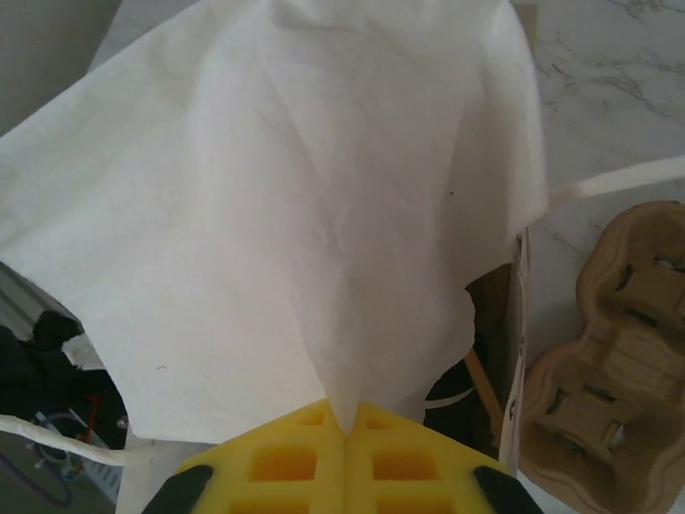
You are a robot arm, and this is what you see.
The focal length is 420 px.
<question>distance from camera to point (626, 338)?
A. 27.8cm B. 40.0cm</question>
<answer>A. 27.8cm</answer>
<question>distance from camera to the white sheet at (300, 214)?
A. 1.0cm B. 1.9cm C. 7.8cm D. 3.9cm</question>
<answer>C. 7.8cm</answer>
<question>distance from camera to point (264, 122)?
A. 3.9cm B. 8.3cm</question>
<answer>B. 8.3cm</answer>
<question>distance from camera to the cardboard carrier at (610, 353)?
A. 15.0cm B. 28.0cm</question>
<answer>B. 28.0cm</answer>
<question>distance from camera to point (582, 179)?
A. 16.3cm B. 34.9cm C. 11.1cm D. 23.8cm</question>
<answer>B. 34.9cm</answer>
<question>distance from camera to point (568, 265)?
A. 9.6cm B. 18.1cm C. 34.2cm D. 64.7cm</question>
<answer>C. 34.2cm</answer>
